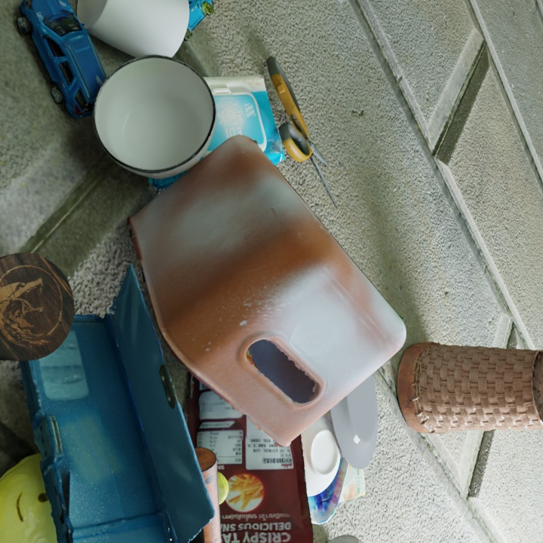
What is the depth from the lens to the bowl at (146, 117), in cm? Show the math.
Edge pixels: (92, 115), (216, 115)
Actual size across the line of sight ≈ 12.0 cm
Size in pixels = 216 - 92 = 124 px
Focal length ≈ 690 px
Distance from the camera = focal length · actual size / size in pixels = 690 · 12.0 / 124 = 66.8 cm
